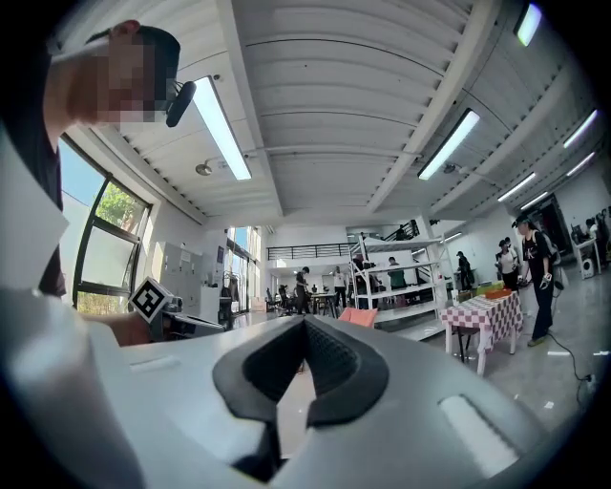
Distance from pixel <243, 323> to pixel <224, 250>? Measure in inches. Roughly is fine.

88 in

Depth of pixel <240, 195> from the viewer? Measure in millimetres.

2433 mm

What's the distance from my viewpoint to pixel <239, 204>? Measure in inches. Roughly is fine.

107 in

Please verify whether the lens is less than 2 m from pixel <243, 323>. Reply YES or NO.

NO

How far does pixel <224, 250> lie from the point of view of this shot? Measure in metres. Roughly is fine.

3.92 m

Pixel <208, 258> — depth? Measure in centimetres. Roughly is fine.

257 cm

